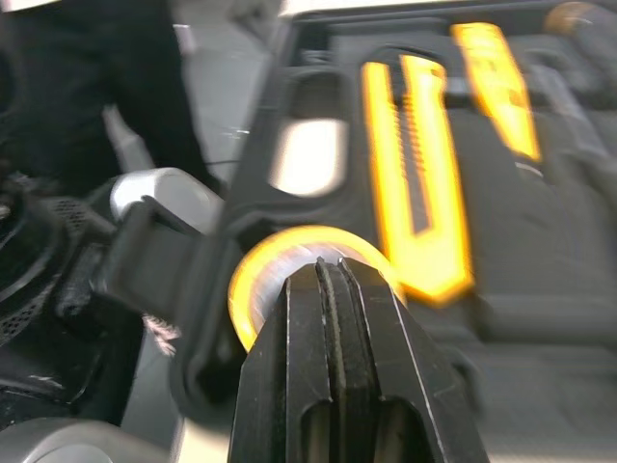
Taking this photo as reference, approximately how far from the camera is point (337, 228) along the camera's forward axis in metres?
0.133

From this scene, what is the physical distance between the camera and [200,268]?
0.119 meters

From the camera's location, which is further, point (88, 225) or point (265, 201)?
point (88, 225)

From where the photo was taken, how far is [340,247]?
0.102 meters

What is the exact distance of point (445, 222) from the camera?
0.127m

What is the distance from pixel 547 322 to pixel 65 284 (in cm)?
24.0

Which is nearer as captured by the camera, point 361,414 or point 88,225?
point 361,414

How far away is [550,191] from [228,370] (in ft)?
0.419

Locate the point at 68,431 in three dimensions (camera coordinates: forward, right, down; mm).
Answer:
(216, -139, 118)

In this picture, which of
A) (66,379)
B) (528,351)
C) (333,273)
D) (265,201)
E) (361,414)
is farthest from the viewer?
(66,379)

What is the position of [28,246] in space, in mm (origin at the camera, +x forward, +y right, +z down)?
(204, -153, 10)

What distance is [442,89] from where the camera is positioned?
0.182m

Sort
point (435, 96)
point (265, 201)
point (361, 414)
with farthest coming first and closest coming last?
point (435, 96), point (265, 201), point (361, 414)

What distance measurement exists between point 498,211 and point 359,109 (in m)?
0.082

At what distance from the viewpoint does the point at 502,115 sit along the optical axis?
0.535 ft

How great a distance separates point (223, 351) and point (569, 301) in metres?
0.103

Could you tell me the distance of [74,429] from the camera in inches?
8.60

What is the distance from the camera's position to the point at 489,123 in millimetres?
164

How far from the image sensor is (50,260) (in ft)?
0.699

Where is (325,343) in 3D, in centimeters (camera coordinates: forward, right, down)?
(6.2, 0.3, 1.9)

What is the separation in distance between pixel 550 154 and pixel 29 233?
0.258 metres

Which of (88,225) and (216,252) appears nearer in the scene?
(216,252)

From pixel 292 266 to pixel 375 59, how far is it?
153 millimetres
